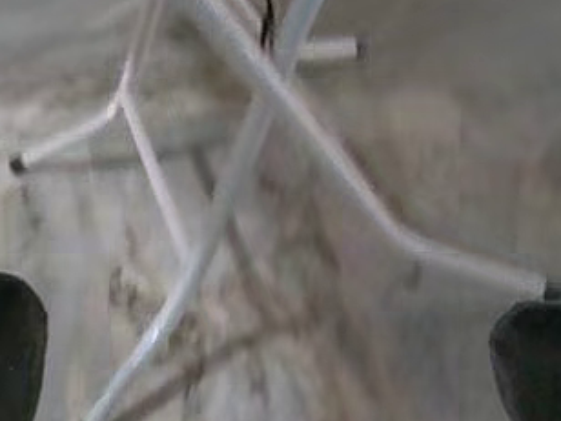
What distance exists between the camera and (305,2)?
61.9cm

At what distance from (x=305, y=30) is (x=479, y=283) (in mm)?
456

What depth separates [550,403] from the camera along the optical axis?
0.090 metres

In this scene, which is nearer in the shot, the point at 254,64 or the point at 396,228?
the point at 254,64

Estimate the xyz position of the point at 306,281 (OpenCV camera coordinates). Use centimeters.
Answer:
(3.4, 9.5, 96.0)

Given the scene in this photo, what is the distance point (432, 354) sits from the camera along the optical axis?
0.884 metres

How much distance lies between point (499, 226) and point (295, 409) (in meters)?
0.374

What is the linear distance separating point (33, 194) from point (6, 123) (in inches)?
7.30

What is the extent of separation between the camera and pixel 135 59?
0.978 meters

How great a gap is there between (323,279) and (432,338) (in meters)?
0.158

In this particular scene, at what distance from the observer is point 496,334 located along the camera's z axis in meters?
0.107

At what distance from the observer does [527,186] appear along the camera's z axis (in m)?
1.043

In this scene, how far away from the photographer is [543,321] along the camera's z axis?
97 mm

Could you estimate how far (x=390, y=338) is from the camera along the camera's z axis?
0.899m

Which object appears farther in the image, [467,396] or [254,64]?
[467,396]

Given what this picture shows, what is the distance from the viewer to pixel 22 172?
1.137m

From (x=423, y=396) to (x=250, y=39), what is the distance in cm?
47.6

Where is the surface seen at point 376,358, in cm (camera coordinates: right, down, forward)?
(11.5, 17.9, 88.4)

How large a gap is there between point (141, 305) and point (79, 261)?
0.124m

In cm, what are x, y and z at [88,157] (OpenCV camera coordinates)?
(-29.9, -8.0, 114.5)
